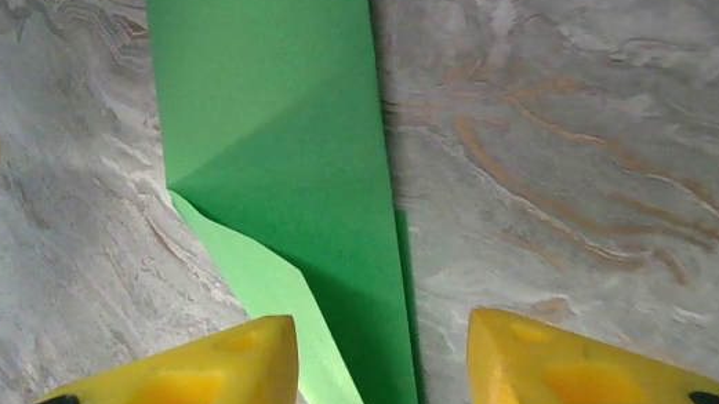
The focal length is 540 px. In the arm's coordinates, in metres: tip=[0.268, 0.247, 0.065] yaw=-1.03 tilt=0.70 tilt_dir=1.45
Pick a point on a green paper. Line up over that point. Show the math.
Green paper: at (275, 157)
Where the gripper would land: (490, 268)
Error right in the picture ≈ -0.068 m
Error up in the picture ≈ 0.026 m
Picture right, in the arm's axes = (cos(yaw), sin(yaw)) = (cos(-1.03), sin(-1.03)) = (0.515, -0.857)
Picture up, in the arm's axes = (-sin(yaw), cos(yaw)) = (0.857, 0.515)
Move = error right × picture right + error up × picture up = -0.068 × (0.515, -0.857) + 0.026 × (0.857, 0.515) = (-0.013, 0.072) m
Goal = tip + move = (0.268, 0.247) + (-0.013, 0.072) = (0.255, 0.319) m
Length of the move = √((-0.013)² + 0.072²) = 0.073 m
Lined up before the move (within 0.02 m)? 0.073 ≥ 0.02, so no
